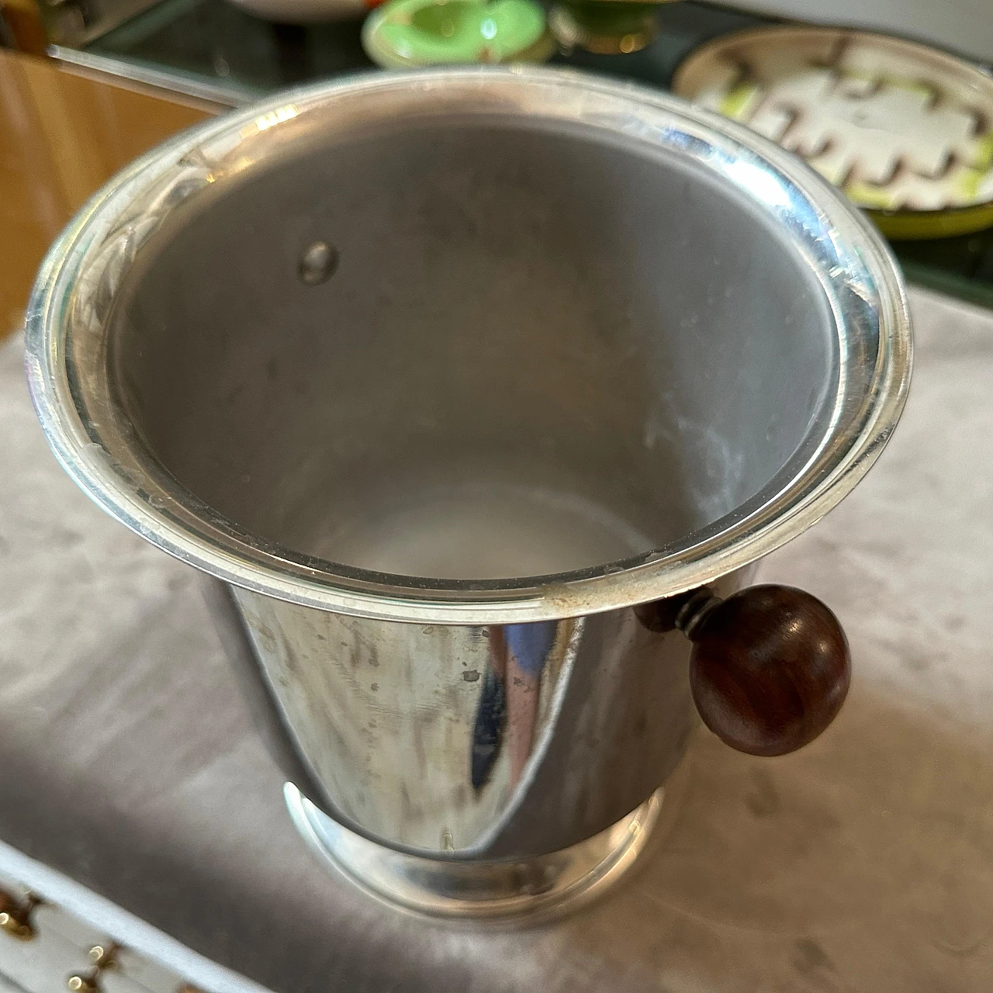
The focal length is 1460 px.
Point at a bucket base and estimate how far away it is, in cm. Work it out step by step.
Location: (478, 878)
Endpoints: (305, 839), (624, 872)
Apparent span = sqrt((624 - 305)^2 + (872 - 839)^2) = 321 px
Actual span: about 9.1 cm
Distance from the camera = focal length * actual span / apparent span = 1460 * 9.1 / 321 = 41.4 cm
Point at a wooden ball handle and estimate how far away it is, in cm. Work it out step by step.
Location: (761, 663)
Endpoints: (658, 602), (834, 717)
Apparent span = sqrt((834 - 658)^2 + (717 - 602)^2) = 210 px
Actual span: about 4.6 cm
Distance from the camera = focal length * actual span / apparent span = 1460 * 4.6 / 210 = 32.0 cm
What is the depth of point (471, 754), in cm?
35.1
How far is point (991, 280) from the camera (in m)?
0.57
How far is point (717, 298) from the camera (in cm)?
42.1
